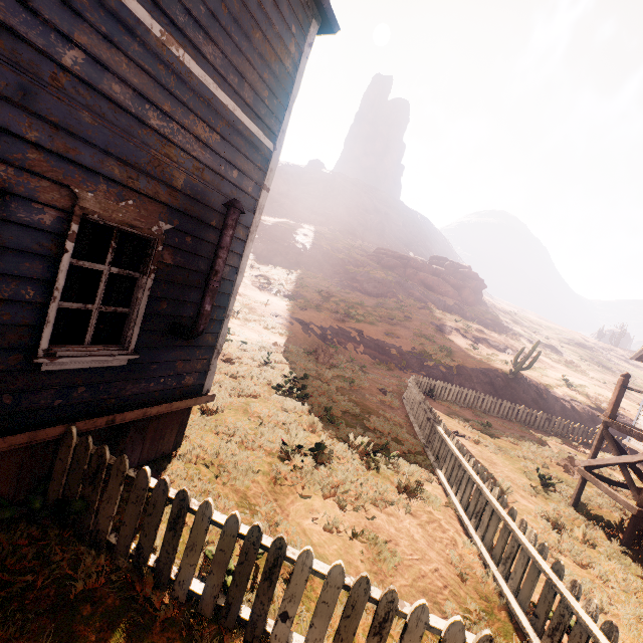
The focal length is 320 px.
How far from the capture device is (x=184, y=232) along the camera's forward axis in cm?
399

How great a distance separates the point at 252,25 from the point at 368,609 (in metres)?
7.02

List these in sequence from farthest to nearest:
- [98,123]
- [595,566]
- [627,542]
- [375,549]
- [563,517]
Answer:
[563,517] > [627,542] > [595,566] > [375,549] > [98,123]

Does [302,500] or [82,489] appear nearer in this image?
[82,489]

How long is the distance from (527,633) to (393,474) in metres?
3.17

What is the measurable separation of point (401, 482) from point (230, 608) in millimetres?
4194

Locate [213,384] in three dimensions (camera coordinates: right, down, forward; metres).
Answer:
(-2.91, 1.69, 8.67)

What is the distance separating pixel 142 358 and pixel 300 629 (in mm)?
3400

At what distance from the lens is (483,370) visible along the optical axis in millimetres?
19906

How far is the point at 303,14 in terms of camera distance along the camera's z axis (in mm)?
4602

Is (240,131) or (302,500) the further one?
(302,500)

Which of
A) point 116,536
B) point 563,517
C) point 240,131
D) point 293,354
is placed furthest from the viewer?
point 293,354

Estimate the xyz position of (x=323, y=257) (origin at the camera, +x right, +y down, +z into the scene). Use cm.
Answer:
(20, -863, 4347)

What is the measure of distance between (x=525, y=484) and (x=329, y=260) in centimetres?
3704

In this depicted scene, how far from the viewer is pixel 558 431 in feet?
55.0

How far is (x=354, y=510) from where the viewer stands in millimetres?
5098

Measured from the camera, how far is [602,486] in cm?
729

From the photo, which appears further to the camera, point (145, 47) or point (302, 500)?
point (302, 500)

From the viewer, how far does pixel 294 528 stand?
4426mm

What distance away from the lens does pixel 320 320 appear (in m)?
23.4

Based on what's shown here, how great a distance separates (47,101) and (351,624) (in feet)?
16.1

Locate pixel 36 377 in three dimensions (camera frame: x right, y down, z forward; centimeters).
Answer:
(-271, 53, 306)

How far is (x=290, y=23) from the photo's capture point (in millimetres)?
4430
